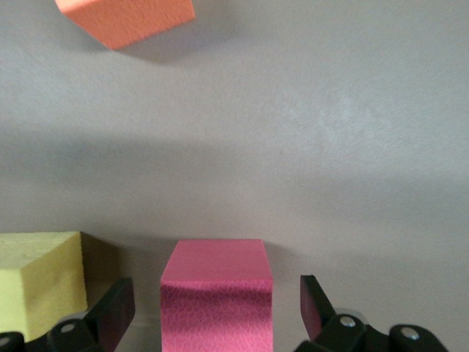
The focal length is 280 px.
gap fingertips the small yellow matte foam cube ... 0.099 meters.
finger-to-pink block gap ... 0.020 meters.
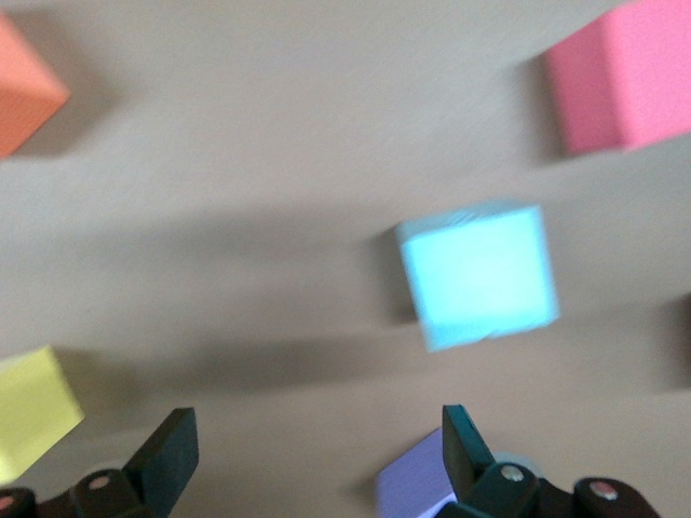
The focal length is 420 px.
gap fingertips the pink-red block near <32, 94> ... 0.233 meters.
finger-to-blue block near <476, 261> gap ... 0.101 meters.
